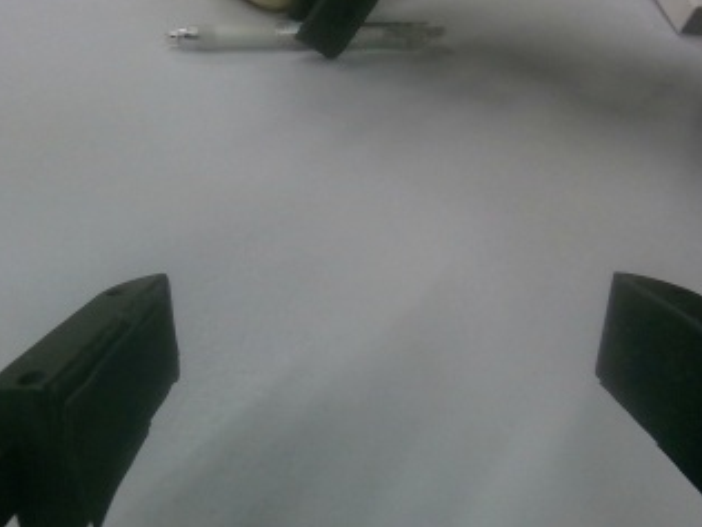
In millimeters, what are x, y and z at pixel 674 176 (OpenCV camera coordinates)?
(149, -40, 224)

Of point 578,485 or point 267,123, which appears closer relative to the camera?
point 578,485

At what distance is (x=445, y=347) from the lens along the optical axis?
0.154m

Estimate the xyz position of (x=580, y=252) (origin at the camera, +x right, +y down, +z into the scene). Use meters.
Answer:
(0.088, -0.004, 0.187)

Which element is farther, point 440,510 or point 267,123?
point 267,123

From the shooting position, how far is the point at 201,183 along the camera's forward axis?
18.4 centimetres

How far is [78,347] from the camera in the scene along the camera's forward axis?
65 mm

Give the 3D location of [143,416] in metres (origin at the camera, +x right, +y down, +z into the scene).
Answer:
(-0.034, 0.025, 0.078)

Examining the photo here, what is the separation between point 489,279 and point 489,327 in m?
0.021

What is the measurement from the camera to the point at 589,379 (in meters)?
0.154

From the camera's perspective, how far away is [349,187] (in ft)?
0.632

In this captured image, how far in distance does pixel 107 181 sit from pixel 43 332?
6.5 centimetres

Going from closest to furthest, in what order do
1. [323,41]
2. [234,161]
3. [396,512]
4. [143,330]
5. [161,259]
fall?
[143,330]
[396,512]
[161,259]
[234,161]
[323,41]

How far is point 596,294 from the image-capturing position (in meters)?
0.175

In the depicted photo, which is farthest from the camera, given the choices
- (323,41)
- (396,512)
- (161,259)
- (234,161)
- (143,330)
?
(323,41)

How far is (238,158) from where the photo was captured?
0.639 feet

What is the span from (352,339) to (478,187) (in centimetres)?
9.2

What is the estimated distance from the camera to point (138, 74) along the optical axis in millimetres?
222

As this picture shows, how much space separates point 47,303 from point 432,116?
17.6 centimetres

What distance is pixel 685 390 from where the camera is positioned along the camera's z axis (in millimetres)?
75

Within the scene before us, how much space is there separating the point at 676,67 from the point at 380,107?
19.6 centimetres

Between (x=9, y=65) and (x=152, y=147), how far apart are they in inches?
3.51

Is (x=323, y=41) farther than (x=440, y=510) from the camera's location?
Yes
